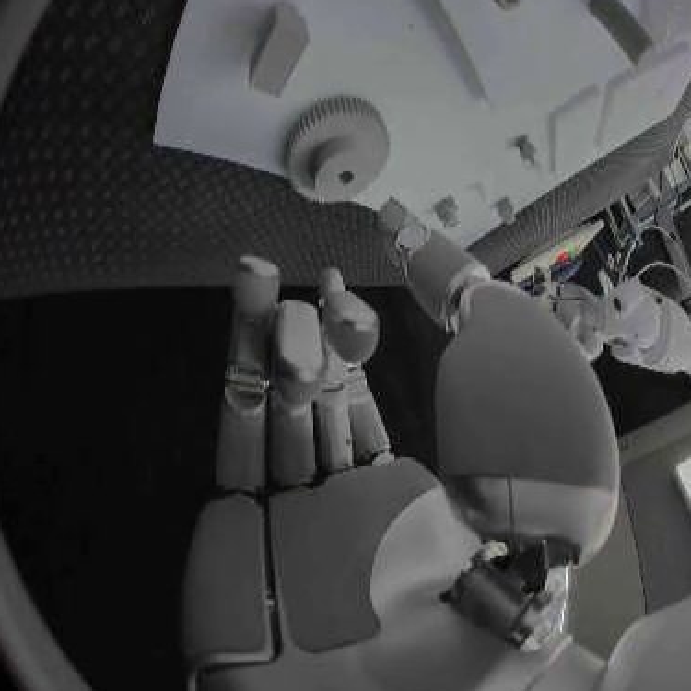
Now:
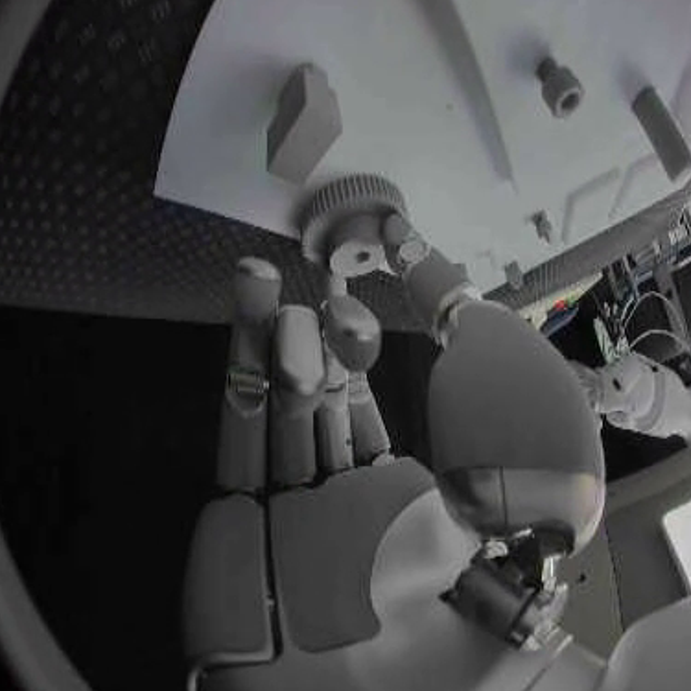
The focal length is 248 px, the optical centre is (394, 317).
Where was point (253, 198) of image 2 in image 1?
[242, 136]
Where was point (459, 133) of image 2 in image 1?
[425, 51]
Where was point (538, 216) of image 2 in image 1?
[521, 139]
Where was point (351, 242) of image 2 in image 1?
[333, 161]
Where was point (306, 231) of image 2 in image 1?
[292, 158]
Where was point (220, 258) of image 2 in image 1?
[216, 209]
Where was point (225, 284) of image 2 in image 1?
[223, 239]
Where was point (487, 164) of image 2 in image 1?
[458, 82]
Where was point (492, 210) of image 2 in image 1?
[472, 134]
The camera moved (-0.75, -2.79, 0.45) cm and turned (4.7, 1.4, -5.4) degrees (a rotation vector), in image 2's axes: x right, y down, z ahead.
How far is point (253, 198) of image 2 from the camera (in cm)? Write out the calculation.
Match in image 1: (242, 136)
Lens distortion: too large to triangulate
Depth by eye ≈ 9.7 cm
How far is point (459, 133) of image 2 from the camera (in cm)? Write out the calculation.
Match in image 1: (425, 51)
Lens distortion: too large to triangulate
Depth by eye ≈ 9.8 cm
